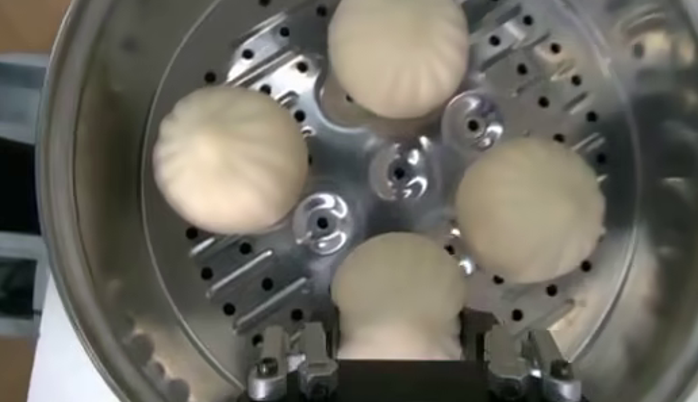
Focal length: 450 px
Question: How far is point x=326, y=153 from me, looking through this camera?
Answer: 256 mm or so.

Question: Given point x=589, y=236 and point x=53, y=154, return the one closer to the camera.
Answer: I'd say point x=53, y=154.

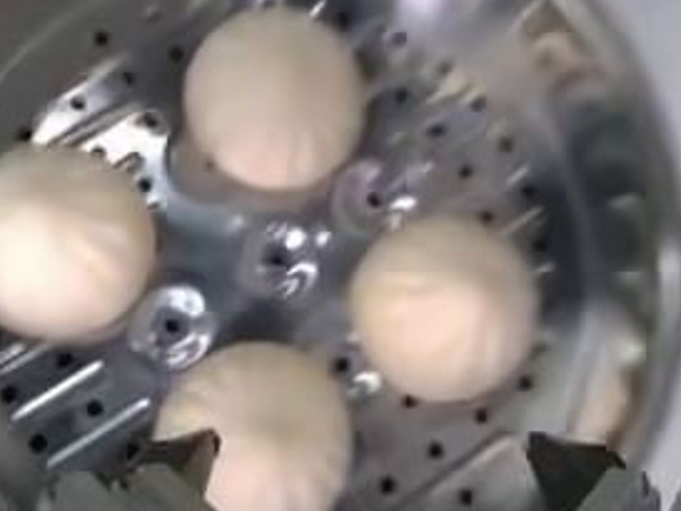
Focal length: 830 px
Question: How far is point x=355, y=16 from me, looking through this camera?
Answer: 381 mm or so.

